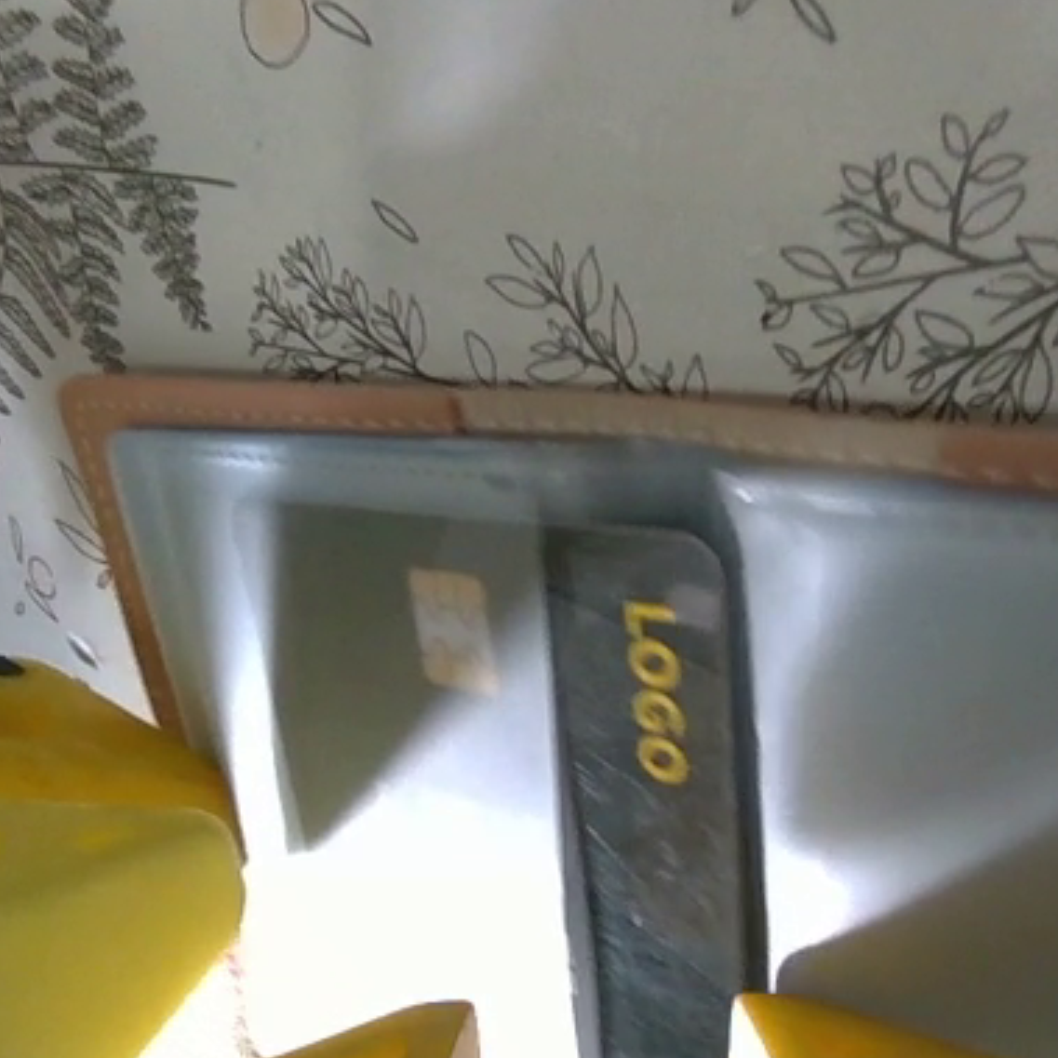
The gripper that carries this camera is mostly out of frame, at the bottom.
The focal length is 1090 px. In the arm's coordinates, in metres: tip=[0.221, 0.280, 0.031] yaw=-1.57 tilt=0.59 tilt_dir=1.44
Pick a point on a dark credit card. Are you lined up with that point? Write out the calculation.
Dark credit card: pixel (662, 889)
Where the gripper would land: (697, 951)
Error right in the image ≈ -0.004 m
Error up in the image ≈ 0.006 m
Image right, in the arm's axes = (cos(yaw), sin(yaw)) = (cos(-1.57), sin(-1.57)) = (0.001, -1.000)
Image up, in the arm's axes = (-sin(yaw), cos(yaw)) = (1.000, 0.001)
Move = error right · image right + error up · image up = -0.004 · (0.001, -1.000) + 0.006 · (1.000, 0.001) = (0.006, 0.004) m
Goal = tip + move = (0.221, 0.280) + (0.006, 0.004) = (0.227, 0.284) m
Length of the move = √(0.006² + 0.004²) = 0.007 m
Lined up (within 0.02 m)? 0.007 < 0.02, so yes
